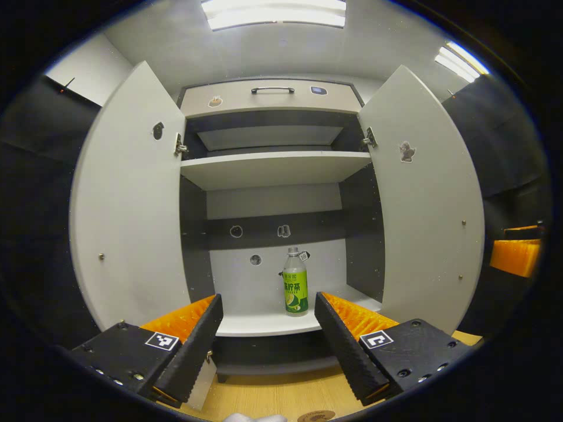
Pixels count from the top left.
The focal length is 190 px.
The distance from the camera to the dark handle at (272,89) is 41 centimeters.
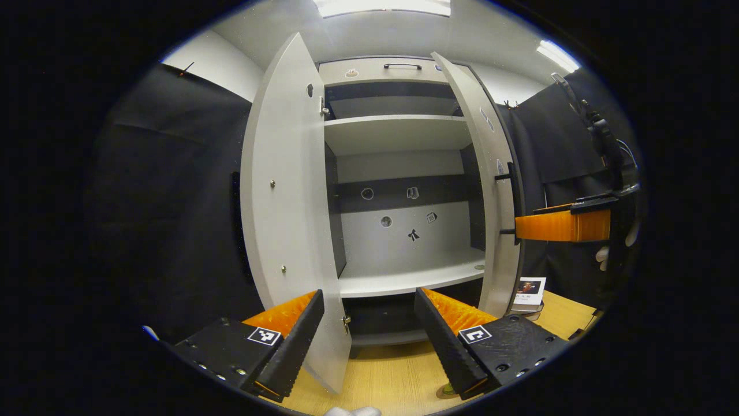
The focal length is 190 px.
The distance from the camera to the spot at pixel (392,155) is 65 centimeters.
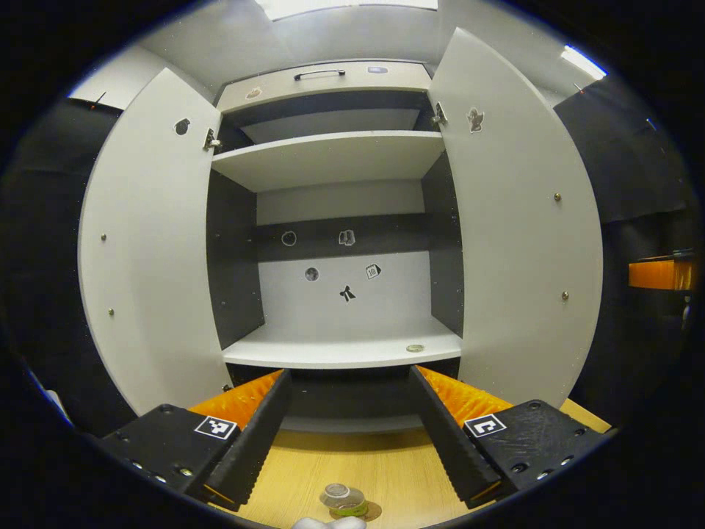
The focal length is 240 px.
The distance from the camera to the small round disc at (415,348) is 41 centimeters.
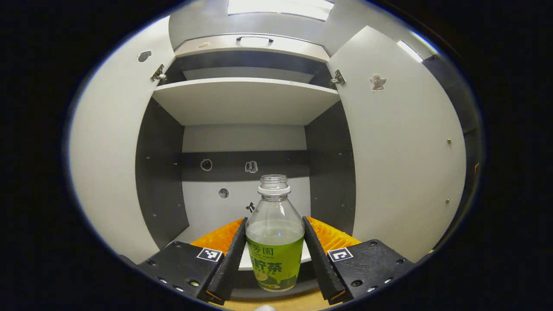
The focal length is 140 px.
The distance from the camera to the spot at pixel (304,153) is 54 centimeters.
